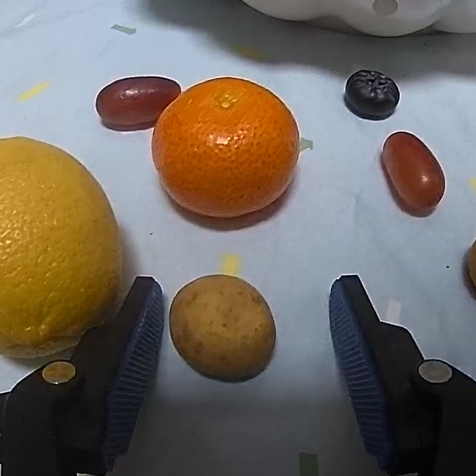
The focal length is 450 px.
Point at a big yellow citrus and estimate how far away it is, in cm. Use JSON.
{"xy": [23, 243], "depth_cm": 8.7}
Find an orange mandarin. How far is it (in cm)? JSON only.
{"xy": [225, 155], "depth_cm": 12.5}
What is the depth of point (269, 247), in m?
0.137
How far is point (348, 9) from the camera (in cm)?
16.6
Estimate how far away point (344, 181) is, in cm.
15.3
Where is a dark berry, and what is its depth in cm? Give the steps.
Position in the image: (372, 92)
Opposite edges: (344, 90), (399, 101)
Size in pixels = √((399 − 344)² + (101 − 90)²) = 56 px
True size ≈ 2.2 cm
Depth = focal length × true size ÷ size in pixels = 450 × 2.2 ÷ 56 = 17.7 cm
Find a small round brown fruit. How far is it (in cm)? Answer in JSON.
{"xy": [222, 328], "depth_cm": 10.0}
